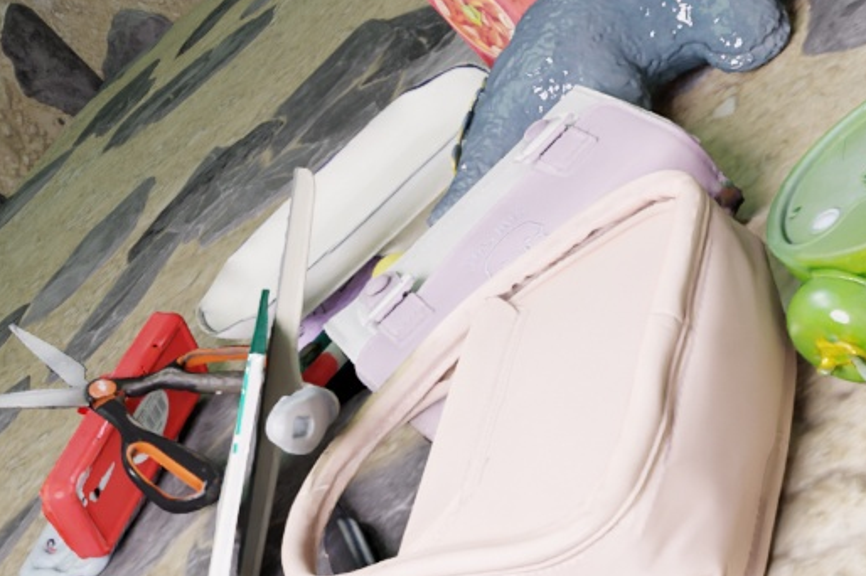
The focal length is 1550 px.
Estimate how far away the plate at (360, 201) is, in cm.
107.4
